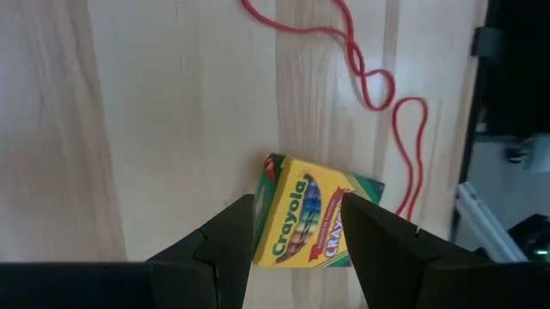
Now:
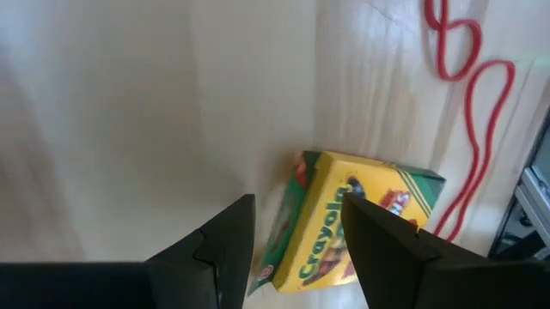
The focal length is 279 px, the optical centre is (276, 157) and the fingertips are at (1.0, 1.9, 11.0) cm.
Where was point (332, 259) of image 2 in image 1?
[298, 241]
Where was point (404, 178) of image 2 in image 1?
[349, 179]
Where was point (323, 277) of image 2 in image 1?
[293, 257]
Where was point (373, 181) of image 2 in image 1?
[324, 179]
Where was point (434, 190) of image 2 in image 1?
[376, 191]
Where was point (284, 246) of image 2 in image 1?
[261, 228]
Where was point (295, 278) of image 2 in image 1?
[269, 254]
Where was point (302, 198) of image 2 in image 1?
[274, 191]
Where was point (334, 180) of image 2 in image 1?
[293, 175]
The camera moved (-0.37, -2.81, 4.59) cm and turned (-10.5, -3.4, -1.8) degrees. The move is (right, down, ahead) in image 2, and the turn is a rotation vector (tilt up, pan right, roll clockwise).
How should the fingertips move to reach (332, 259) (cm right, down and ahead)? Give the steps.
In image 1: (298, 241)
Lens distortion: small
Corrected for the turn = (298, 241) rotated by (10.5, 3.4, 1.8) degrees = (312, 189)
Disparity in y = 189 − 259 = -70 px
Pixels from centre = 189 − 157 = 32 px
Depth = (focal length × move down − pixels from centre × move ahead) ÷ disparity = (279 × (-2.81) − 32 × 4.59) ÷ (-70) = (-783.99 − 146.88) ÷ (-70) = -930.87 ÷ (-70) = 13.3 cm
Right of the camera = (x − centre x) × depth ÷ focal length = (332 − 276) × 13.3 ÷ 279 = 2.7 cm
Down from the camera = (y − centre y) × depth ÷ focal length = (259 − 157) × 13.3 ÷ 279 = 4.9 cm
From the fingertips = (right, down, depth) − fingertips = (2.7, 4.9, 13.3) − (1.0, 1.9, 11.0) = (1.7, 3.0, 2.3) cm
Between the fingers? no
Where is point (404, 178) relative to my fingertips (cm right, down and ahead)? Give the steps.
In image 1: (349, 179)
Lens distortion: small
Corrected for the turn = (349, 179) rotated by (10.5, 3.4, 1.8) degrees = (367, 130)
Disparity in y = 130 − 178 = -48 px
Pixels from centre = 130 − 157 = -27 px
Depth = (focal length × move down − pixels from centre × move ahead) ÷ disparity = (279 × (-2.81) − (-27) × 4.59) ÷ (-48) = (-783.99 − (-123.93)) ÷ (-48) = -660.06 ÷ (-48) = 13.8 cm
Right of the camera = (x − centre x) × depth ÷ focal length = (404 − 276) × 13.8 ÷ 279 = 6.3 cm
Down from the camera = (y − centre y) × depth ÷ focal length = (178 − 157) × 13.8 ÷ 279 = 1.0 cm
From the fingertips = (right, down, depth) − fingertips = (6.3, 1.0, 13.8) − (1.0, 1.9, 11.0) = (5.3, -0.9, 2.8) cm
Between the fingers? no
